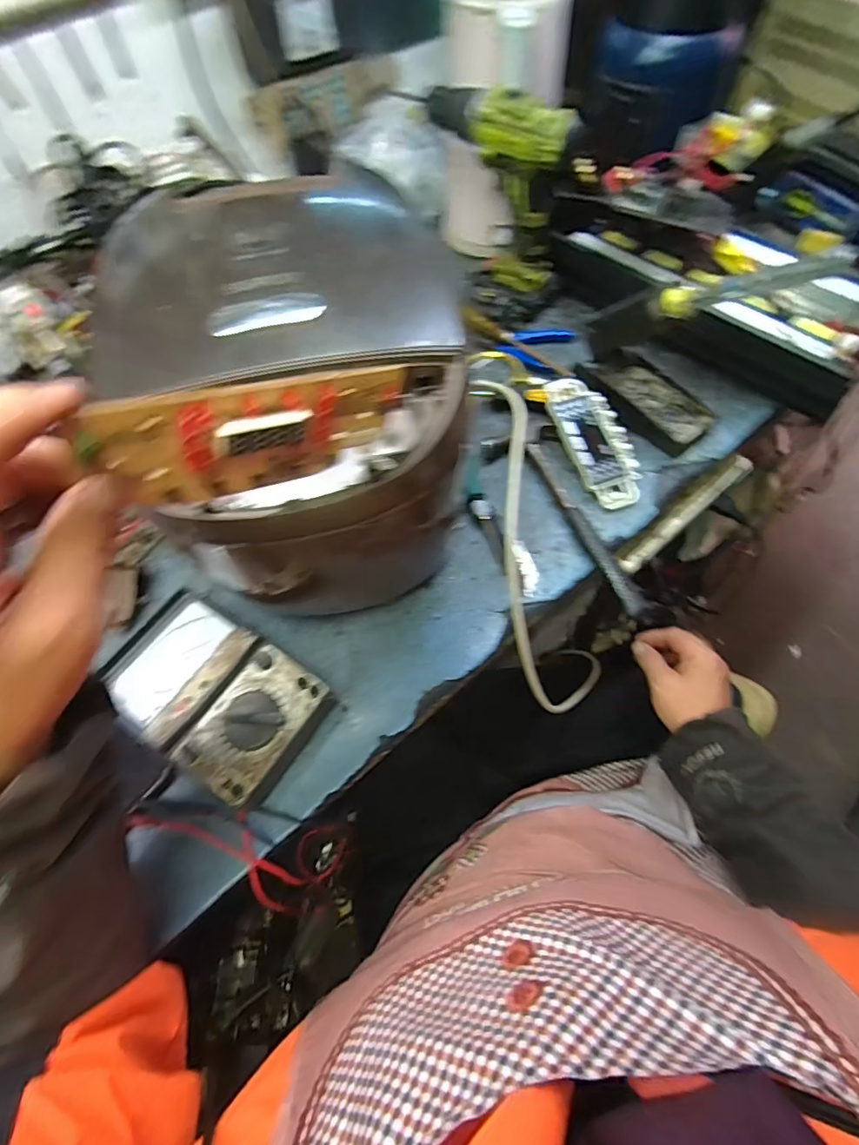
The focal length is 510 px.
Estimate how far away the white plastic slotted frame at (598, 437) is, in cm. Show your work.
Opposite edges: (563, 377), (628, 507)
Real span ≈ 15.6 cm
Span in pixels = √((628 - 563)² + (507 - 377)²) = 145 px
Depth = focal length × real span / span in pixels = 510 × 15.6 / 145 = 54.9 cm
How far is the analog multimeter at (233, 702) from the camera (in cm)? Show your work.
Opposite edges: (261, 639), (140, 799)
Real span ≈ 16.8 cm
Span in pixels = √((261 - 140)² + (799 - 639)²) = 201 px
Depth = focal length × real span / span in pixels = 510 × 16.8 / 201 = 42.6 cm
